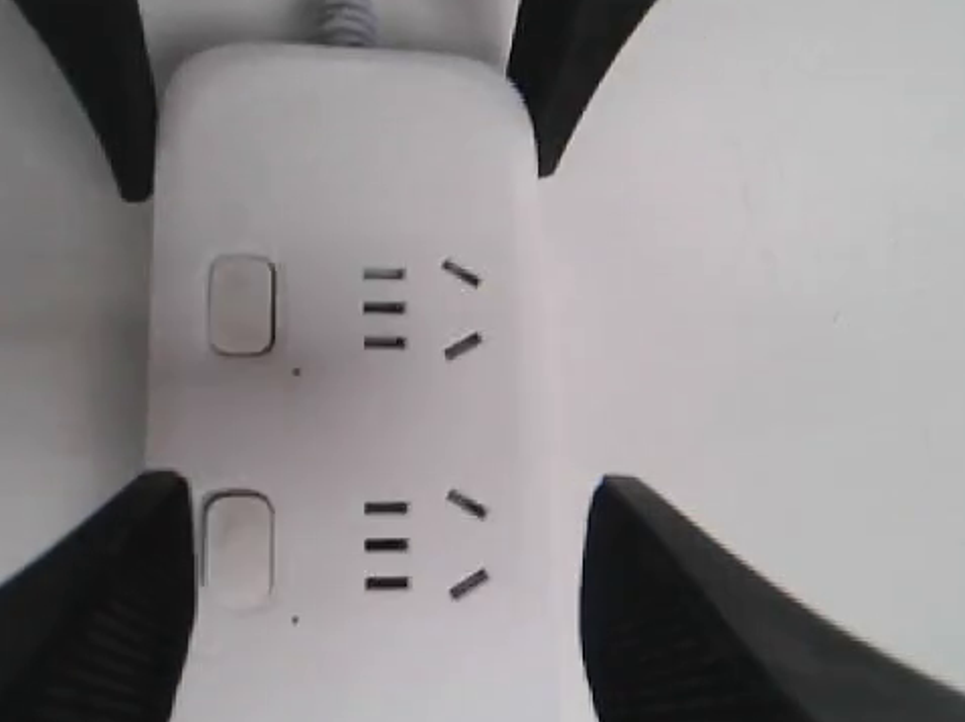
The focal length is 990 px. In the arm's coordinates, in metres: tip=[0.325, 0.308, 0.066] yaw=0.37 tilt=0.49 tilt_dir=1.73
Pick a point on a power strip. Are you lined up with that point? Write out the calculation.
Power strip: pixel (342, 415)
Spot straight below the gripper: (349, 554)
Offset right in the picture ≈ -0.002 m
Offset up in the picture ≈ 0.023 m
Picture right, in the arm's axes = (cos(yaw), sin(yaw)) = (cos(0.37), sin(0.37)) = (0.932, 0.362)
Picture up, in the arm's axes = (-sin(yaw), cos(yaw)) = (-0.362, 0.932)
Move = offset right × picture right + offset up × picture up = -0.002 × (0.932, 0.362) + 0.023 × (-0.362, 0.932) = (-0.010, 0.021) m
Target = tip + move = (0.325, 0.308) + (-0.010, 0.021) = (0.315, 0.329) m
Length of the move = √((-0.010)² + 0.021²) = 0.023 m
Lined up (within 0.02 m)? 0.023 ≥ 0.02, so no
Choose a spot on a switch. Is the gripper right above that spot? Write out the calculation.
Switch: pixel (243, 280)
Spot straight below the gripper: (349, 554)
Offset right in the picture ≈ -0.019 m
Offset up in the picture ≈ 0.047 m
Picture right, in the arm's axes = (cos(yaw), sin(yaw)) = (cos(0.37), sin(0.37)) = (0.932, 0.362)
Picture up, in the arm's axes = (-sin(yaw), cos(yaw)) = (-0.362, 0.932)
Move = offset right × picture right + offset up × picture up = -0.019 × (0.932, 0.362) + 0.047 × (-0.362, 0.932) = (-0.035, 0.037) m
Target = tip + move = (0.325, 0.308) + (-0.035, 0.037) = (0.290, 0.345) m
Length of the move = √((-0.035)² + 0.037²) = 0.051 m
Lined up (within 0.02 m)? 0.051 ≥ 0.02, so no
